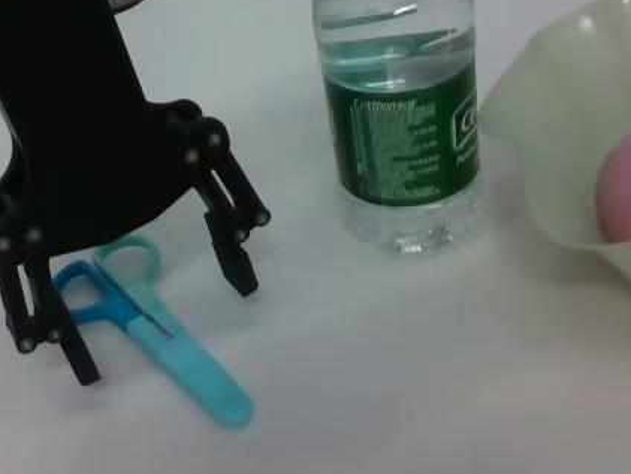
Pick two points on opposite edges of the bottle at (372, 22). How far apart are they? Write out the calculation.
Actual size ≈ 5.7 cm
Edges: (315, 26), (473, 16)
Apparent size = √((473 − 315)² + (26 − 16)²) = 158 px
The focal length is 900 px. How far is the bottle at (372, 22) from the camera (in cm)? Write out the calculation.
Depth = focal length × actual size / apparent size = 900 × 5.7 / 158 = 32.5 cm
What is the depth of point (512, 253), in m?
0.368
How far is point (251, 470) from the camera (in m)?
0.303
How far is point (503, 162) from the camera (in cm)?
41.9
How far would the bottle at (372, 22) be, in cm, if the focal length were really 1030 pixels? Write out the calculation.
Depth = focal length × actual size / apparent size = 1030 × 5.7 / 158 = 37.2 cm
